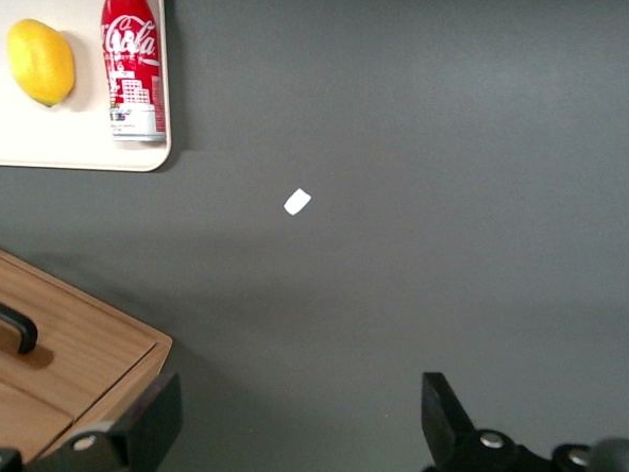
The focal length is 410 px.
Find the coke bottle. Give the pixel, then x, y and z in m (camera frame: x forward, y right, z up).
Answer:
(131, 59), at (0.397, -0.177, 0.171)

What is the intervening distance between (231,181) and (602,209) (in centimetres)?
40.4

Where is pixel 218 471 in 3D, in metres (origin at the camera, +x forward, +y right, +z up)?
(0.557, -0.132, -0.323)

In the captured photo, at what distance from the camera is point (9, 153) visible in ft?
1.584

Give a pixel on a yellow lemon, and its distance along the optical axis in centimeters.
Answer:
(41, 61), 41.3 centimeters

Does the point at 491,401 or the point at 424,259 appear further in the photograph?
the point at 491,401

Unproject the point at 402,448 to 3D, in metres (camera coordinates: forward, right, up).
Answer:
(0.518, 0.113, -0.273)

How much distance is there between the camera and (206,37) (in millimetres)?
432

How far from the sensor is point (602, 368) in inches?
18.37

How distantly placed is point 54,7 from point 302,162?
1.017 ft

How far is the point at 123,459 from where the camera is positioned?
0.316 feet

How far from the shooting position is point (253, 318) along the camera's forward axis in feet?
1.634

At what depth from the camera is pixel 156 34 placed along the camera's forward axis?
0.416m

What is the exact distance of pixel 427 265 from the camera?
1.510 ft

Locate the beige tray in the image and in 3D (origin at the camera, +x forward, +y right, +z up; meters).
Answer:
(41, 133), at (0.473, -0.313, 0.118)

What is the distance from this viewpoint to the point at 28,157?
0.481 metres

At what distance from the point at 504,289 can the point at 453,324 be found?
2.75 inches

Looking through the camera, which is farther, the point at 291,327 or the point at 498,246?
the point at 291,327

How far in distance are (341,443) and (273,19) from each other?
0.509m

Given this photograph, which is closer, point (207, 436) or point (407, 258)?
point (407, 258)
